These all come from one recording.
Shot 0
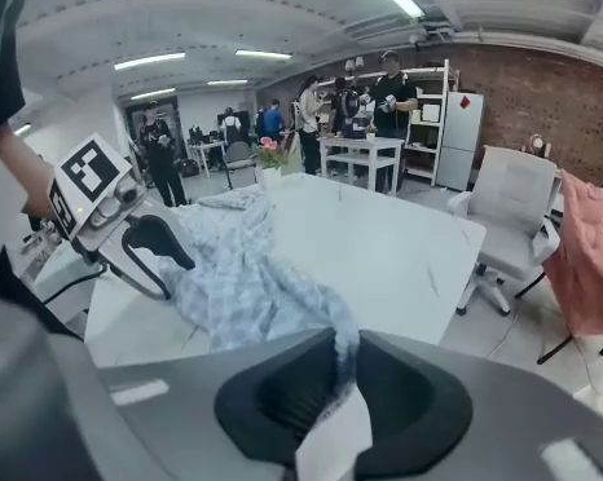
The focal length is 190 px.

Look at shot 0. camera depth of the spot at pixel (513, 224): 2.3 ft
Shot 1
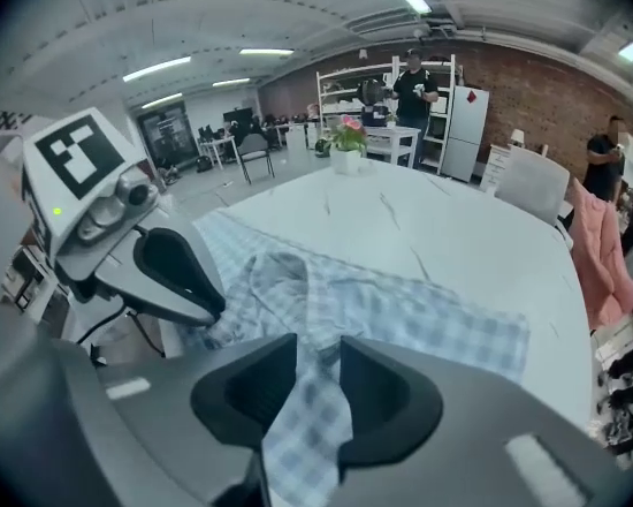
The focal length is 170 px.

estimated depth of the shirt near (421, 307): 0.5 ft
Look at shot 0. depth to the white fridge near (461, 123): 6.2 ft
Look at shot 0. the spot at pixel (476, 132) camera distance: 5.8 ft
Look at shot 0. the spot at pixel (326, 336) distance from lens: 0.3 ft
